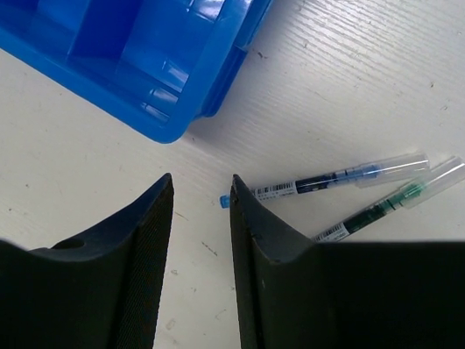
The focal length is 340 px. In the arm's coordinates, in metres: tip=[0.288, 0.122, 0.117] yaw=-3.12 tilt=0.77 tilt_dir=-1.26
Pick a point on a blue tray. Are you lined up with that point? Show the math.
Blue tray: at (140, 17)
Going straight down, the gripper lands at: (246, 144)
Gap right in the picture ≈ -0.078 m
Gap up in the picture ≈ 0.090 m
Picture right, in the arm's axes = (cos(yaw), sin(yaw)) = (cos(-3.12), sin(-3.12)) = (-1.000, -0.022)
Picture up, in the arm's axes = (-sin(yaw), cos(yaw)) = (0.022, -1.000)
Move = gap right · picture right + gap up · picture up = -0.078 · (-1.000, -0.022) + 0.090 · (0.022, -1.000) = (0.080, -0.088) m
New position = tip + move = (0.288, 0.122) + (0.080, -0.088) = (0.368, 0.034) m
Length of the move = √(0.080² + (-0.088)²) = 0.119 m
Lined up (within 0.02 m)? 0.119 ≥ 0.02, so no
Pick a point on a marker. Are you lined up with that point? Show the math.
Marker: at (454, 171)
Going straight down, the gripper lands at: (246, 144)
Gap right in the picture ≈ 0.135 m
Gap up in the picture ≈ -0.011 m
Picture right, in the arm's axes = (cos(yaw), sin(yaw)) = (cos(-3.12), sin(-3.12)) = (-1.000, -0.022)
Picture up, in the arm's axes = (-sin(yaw), cos(yaw)) = (0.022, -1.000)
Move = gap right · picture right + gap up · picture up = 0.135 · (-1.000, -0.022) + (-0.011) · (0.022, -1.000) = (-0.135, 0.008) m
New position = tip + move = (0.288, 0.122) + (-0.135, 0.008) = (0.153, 0.130) m
Length of the move = √((-0.135)² + 0.008²) = 0.135 m
Lined up (within 0.02 m)? 0.135 ≥ 0.02, so no
